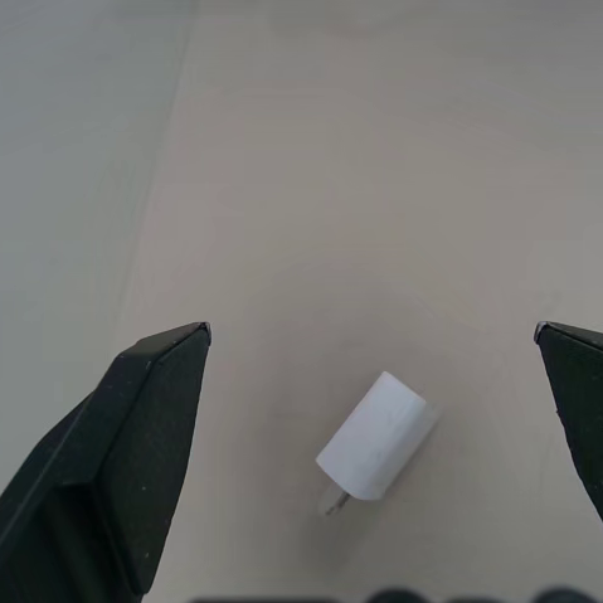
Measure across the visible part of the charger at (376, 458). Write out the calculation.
Real size ≈ 2.9 cm
Edge pixels: (338, 430), (398, 475)
Size in pixels = √((398 − 338)² + (475 − 430)²) = 75 px
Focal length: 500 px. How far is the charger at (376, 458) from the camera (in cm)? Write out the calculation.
Distance = focal length × real size / size in pixels = 500 × 2.9 / 75 = 19.3 cm
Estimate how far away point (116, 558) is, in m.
0.064
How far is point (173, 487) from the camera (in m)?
0.080
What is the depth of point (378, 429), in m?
0.180
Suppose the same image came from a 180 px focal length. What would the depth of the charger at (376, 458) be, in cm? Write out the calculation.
Distance = focal length × real size / size in pixels = 180 × 2.9 / 75 = 7.0 cm
